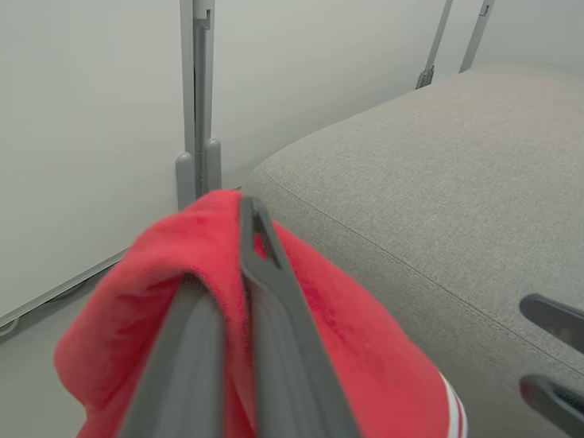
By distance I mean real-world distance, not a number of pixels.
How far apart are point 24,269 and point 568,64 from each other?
1.484 metres

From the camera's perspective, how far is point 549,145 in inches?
24.40

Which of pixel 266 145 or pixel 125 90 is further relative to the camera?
pixel 266 145

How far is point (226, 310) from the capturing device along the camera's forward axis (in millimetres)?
73

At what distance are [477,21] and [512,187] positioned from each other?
3.586 ft

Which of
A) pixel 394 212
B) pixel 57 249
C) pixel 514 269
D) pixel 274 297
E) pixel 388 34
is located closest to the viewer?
pixel 274 297

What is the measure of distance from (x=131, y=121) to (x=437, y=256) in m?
0.500

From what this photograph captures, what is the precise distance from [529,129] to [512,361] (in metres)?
0.437

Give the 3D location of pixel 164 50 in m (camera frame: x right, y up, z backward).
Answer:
(-0.209, 0.277, -0.597)

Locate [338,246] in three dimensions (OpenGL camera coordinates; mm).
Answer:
(53, -31, -475)

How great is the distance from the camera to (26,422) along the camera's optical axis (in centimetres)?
55.8

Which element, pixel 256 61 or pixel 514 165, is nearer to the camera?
pixel 514 165

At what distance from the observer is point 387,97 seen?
1.344m

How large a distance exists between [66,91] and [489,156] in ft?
1.995

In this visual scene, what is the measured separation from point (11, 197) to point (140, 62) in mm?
281

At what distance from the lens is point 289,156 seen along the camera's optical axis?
582 mm

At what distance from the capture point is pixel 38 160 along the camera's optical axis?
0.520 m

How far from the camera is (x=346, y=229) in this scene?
1.560ft

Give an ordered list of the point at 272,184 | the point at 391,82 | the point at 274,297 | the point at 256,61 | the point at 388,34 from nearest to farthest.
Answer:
the point at 274,297 → the point at 272,184 → the point at 256,61 → the point at 388,34 → the point at 391,82

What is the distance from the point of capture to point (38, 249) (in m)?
0.591

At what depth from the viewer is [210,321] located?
70mm

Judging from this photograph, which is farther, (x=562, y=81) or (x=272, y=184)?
(x=562, y=81)

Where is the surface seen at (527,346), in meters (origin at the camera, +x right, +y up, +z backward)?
(0.208, -0.112, -0.376)
